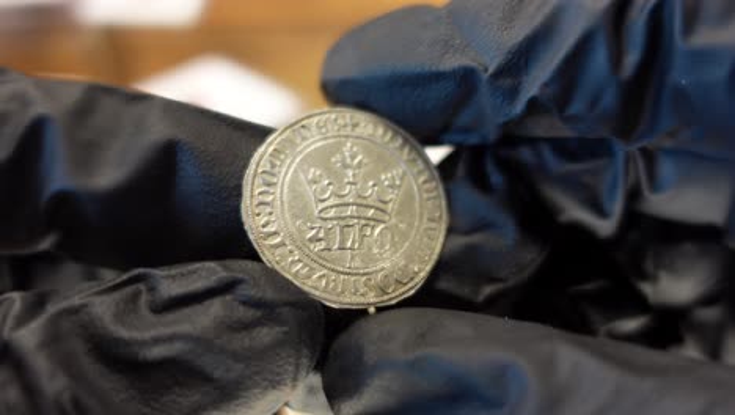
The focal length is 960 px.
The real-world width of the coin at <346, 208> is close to 0.026 meters.
